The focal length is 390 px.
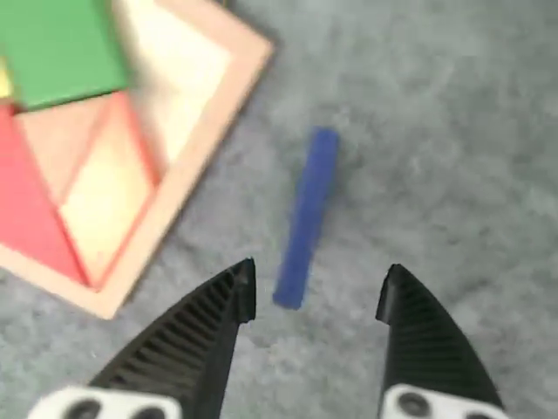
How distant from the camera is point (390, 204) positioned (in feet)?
0.502

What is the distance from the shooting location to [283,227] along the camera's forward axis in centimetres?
15.6

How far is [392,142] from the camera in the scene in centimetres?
14.6

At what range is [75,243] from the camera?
145mm

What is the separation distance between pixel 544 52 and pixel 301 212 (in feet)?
0.329

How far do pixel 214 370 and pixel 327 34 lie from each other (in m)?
0.110

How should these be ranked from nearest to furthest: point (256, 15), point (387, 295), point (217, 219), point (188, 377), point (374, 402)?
point (188, 377) → point (387, 295) → point (256, 15) → point (217, 219) → point (374, 402)

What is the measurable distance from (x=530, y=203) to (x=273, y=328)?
0.113 meters

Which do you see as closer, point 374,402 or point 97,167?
point 97,167

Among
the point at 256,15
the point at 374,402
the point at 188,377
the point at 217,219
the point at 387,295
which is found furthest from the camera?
the point at 374,402

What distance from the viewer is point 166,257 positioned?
16.0cm

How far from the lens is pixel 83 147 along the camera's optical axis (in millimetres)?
134

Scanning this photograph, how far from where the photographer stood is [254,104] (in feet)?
0.466

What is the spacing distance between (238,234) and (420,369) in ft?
0.293

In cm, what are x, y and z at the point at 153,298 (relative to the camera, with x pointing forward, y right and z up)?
(16.5, -5.1, -3.9)

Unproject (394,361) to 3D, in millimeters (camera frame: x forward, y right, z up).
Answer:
(86, 26, -34)

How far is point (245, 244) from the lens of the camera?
158mm

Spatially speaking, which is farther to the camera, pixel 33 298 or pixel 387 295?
pixel 33 298

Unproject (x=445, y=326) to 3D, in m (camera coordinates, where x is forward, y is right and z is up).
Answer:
(0.095, 0.041, -0.029)

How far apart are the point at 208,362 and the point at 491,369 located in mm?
146

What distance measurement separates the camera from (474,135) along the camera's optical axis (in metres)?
0.145

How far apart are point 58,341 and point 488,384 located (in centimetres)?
16.6

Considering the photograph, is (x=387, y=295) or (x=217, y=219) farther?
(x=217, y=219)
